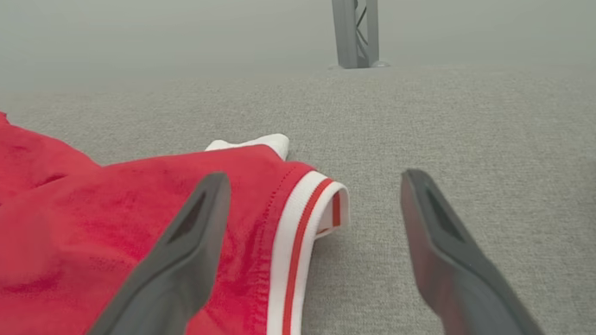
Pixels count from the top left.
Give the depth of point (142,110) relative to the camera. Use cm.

38.9 cm

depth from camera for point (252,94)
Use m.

0.392 m

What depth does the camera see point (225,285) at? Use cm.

17.6 cm

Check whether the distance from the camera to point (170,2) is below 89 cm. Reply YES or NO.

YES

